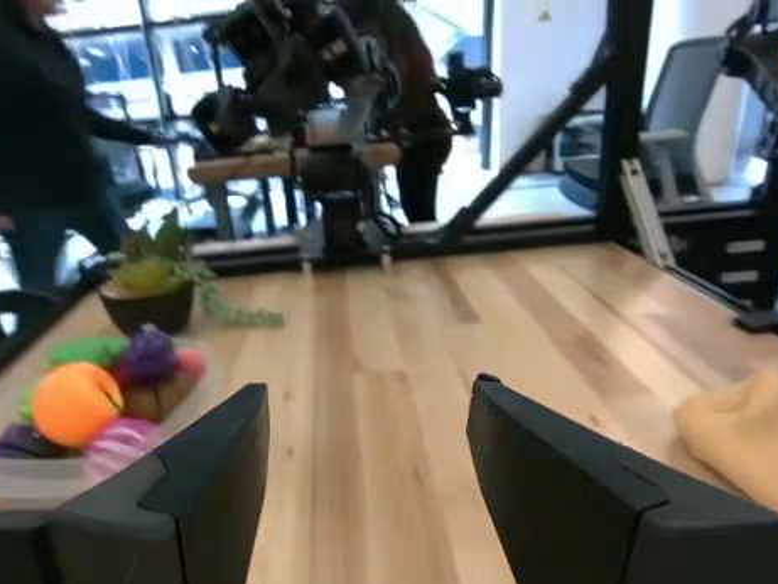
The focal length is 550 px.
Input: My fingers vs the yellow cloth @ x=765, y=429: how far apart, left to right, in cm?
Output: Roughly 25.6 centimeters to the right.
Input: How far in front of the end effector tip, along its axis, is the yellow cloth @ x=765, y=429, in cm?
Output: The yellow cloth @ x=765, y=429 is 18.1 centimeters ahead.
